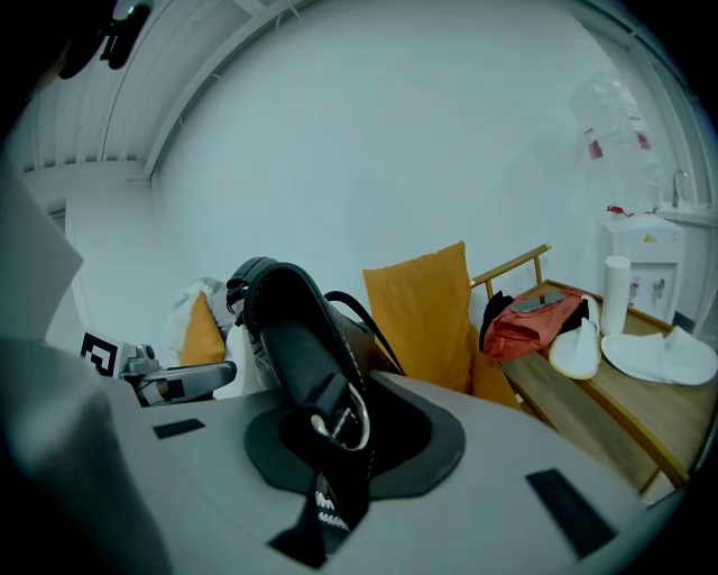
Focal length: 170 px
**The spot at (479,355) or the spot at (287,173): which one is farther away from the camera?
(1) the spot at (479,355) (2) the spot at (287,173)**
(2) the spot at (287,173)

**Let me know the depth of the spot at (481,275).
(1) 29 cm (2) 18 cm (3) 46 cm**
(3) 46 cm

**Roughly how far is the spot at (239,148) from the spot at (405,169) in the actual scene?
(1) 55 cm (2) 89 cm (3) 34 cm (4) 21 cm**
(2) 89 cm

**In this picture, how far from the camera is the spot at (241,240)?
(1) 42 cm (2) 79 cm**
(2) 79 cm

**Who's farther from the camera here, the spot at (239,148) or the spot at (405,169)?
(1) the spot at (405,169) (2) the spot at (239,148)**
(2) the spot at (239,148)

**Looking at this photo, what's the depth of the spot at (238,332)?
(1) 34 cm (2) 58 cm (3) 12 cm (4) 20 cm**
(2) 58 cm

